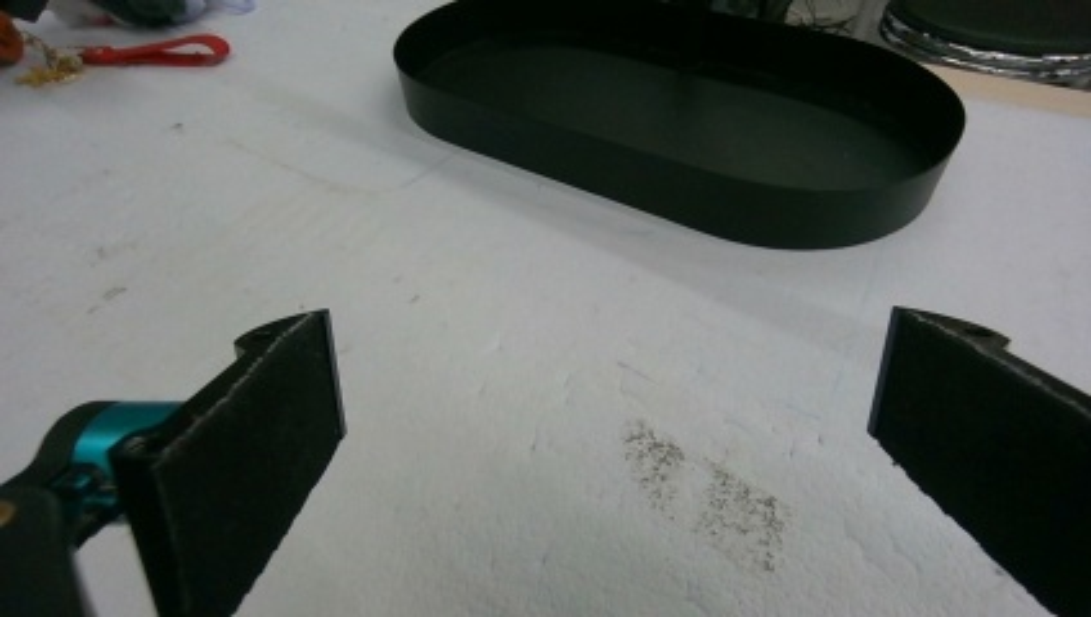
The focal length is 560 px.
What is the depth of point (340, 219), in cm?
25.7
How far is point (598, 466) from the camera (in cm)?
16.6
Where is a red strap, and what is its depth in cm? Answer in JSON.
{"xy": [160, 55], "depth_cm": 39.4}
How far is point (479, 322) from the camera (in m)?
0.209
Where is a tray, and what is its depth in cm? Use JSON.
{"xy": [768, 132], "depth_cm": 29.1}
